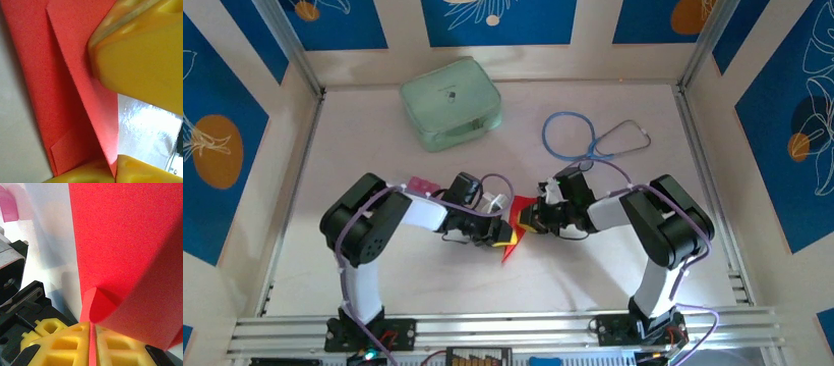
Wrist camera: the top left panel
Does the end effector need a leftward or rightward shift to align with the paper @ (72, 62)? left
